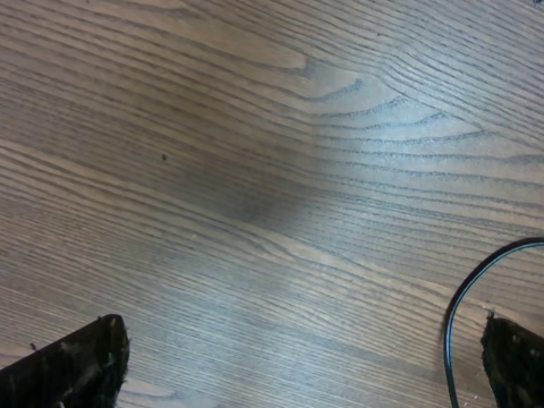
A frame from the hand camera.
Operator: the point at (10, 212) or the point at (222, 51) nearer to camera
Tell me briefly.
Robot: the point at (222, 51)
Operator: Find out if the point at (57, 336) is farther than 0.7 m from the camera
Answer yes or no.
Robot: No
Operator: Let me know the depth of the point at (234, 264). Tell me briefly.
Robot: 0.280 m.
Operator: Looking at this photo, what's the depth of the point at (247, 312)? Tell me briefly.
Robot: Around 0.290 m.
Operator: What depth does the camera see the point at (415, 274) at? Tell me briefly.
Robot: 0.274 m from the camera.
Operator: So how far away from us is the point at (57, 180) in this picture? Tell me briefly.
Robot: Roughly 0.271 m from the viewpoint.
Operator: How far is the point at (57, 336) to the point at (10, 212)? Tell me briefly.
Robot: Approximately 0.102 m.
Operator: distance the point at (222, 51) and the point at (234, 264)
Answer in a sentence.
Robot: That's roughly 0.149 m.
